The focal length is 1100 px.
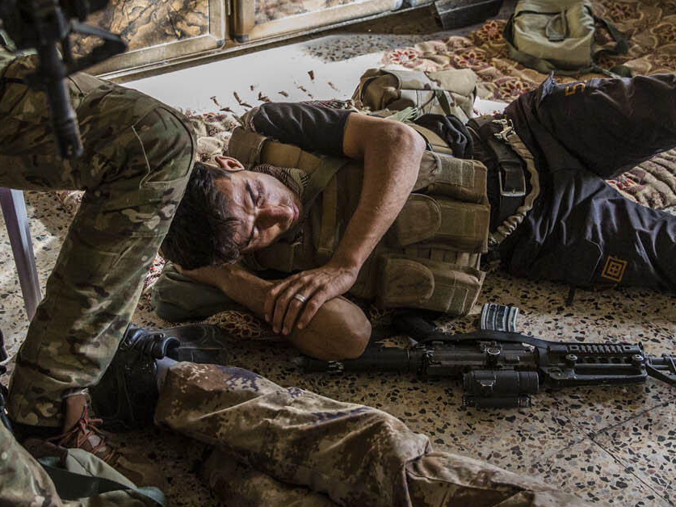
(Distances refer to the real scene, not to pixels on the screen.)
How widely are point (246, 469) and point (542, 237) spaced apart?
3.06 feet

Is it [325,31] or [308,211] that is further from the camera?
[325,31]

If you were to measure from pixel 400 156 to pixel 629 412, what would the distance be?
681mm

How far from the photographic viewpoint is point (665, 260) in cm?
251

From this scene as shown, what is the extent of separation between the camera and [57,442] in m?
1.94

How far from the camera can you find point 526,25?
364 centimetres

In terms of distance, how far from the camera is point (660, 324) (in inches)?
97.3

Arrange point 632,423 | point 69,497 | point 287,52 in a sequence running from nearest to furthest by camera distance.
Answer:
point 69,497, point 632,423, point 287,52

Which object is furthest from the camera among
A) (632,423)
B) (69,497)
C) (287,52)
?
(287,52)

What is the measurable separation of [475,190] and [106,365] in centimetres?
90

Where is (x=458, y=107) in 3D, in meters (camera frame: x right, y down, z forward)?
(0.31, -0.38, 2.87)

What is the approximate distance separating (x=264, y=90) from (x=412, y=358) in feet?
4.59

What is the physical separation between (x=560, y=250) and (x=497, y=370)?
426 mm

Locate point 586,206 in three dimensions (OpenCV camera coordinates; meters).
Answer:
(0.57, -0.11, 2.52)

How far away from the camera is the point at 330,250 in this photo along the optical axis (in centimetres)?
234

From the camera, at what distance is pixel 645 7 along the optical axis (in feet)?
12.7

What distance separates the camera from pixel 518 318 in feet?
8.06

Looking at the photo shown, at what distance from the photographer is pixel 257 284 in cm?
230

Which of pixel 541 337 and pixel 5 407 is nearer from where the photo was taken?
pixel 5 407

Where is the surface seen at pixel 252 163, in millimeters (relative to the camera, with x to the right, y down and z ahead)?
(-185, -196, 2372)

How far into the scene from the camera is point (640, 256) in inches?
98.6

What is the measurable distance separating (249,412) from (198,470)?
21 cm

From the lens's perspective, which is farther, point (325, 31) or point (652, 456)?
point (325, 31)
